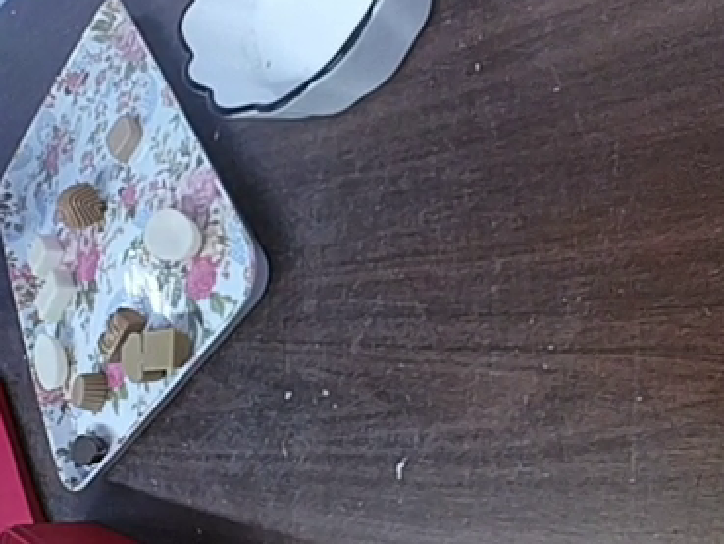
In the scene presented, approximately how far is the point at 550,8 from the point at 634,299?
11.7 centimetres

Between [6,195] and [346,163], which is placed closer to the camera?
[346,163]

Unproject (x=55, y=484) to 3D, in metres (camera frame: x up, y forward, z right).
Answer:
(-0.149, 0.409, -0.208)

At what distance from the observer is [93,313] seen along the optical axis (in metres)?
0.400

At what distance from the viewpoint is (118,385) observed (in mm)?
369

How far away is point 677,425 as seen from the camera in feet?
0.632

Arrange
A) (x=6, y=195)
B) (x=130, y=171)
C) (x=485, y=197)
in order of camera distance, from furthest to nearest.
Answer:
(x=6, y=195)
(x=130, y=171)
(x=485, y=197)

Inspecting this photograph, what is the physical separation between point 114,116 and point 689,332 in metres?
0.376

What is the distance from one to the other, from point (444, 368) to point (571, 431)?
2.20 inches

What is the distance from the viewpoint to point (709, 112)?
0.200 metres

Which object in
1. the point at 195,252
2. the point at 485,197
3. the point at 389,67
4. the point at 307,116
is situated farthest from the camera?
the point at 195,252

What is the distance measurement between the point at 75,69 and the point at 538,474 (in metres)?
0.438

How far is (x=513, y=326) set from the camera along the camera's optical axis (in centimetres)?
23.5

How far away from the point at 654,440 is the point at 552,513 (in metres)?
0.043

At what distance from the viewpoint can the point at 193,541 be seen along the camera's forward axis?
0.316 meters

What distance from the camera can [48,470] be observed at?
419 millimetres

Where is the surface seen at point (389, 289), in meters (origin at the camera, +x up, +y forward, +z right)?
(-0.007, 0.270, 0.011)

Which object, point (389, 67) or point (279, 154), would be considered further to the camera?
point (279, 154)

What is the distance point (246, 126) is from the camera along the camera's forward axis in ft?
1.119

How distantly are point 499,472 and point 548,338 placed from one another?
0.164 ft

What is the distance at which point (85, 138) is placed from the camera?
1.460 feet

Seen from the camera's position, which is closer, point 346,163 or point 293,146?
point 346,163

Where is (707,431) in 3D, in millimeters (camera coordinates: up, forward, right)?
(-49, 186, 109)
